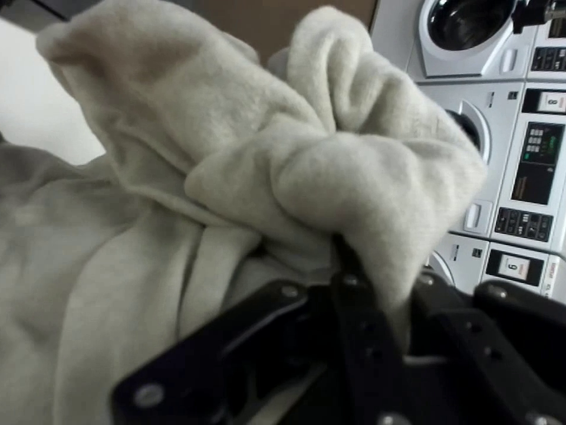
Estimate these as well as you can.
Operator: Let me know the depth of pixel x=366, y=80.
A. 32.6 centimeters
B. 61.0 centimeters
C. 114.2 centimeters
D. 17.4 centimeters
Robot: D
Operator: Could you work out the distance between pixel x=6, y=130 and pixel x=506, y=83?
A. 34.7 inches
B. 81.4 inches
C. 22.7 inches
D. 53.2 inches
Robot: B
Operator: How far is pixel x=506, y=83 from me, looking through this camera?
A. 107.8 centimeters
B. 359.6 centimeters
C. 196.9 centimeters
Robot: C
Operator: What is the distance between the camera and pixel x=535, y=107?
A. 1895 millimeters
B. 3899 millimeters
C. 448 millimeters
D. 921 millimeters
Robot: A
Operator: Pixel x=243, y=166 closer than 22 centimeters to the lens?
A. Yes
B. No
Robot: A
